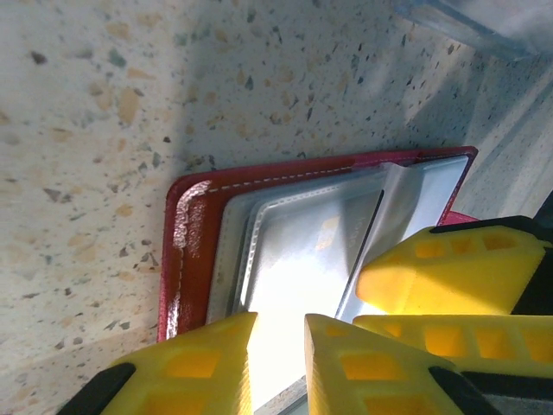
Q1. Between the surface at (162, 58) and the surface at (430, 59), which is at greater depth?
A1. surface at (430, 59)

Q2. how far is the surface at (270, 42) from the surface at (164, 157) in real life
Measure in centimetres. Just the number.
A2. 3.1

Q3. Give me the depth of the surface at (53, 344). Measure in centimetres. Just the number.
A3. 6.8

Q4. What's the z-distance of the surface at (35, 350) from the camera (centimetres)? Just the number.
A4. 6.6

